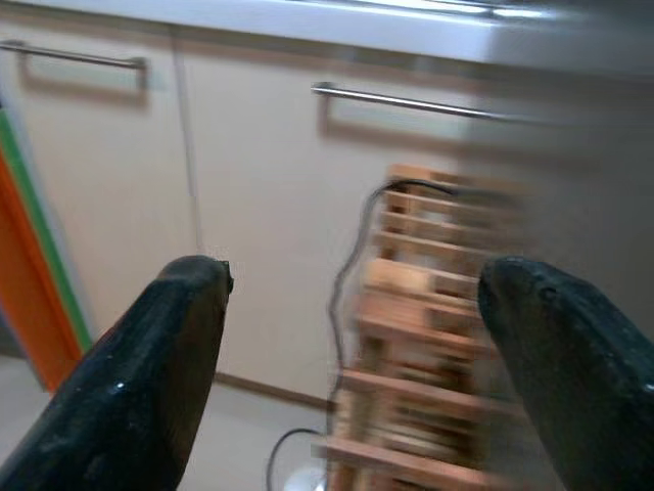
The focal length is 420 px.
- farther from viewpoint pixel [453, 65] vs pixel [120, 135]: pixel [120, 135]
- 3D dist pixel [452, 59] to pixel [405, 57]: 4.9 centimeters
- pixel [205, 369] depth from viewpoint: 8.2 centimeters
- which nearer pixel [452, 59] or pixel [301, 438]: pixel [452, 59]
- pixel [398, 324] depth estimate: 27.2 centimeters
- d(pixel [205, 369], pixel [120, 135]): 61.3 centimeters
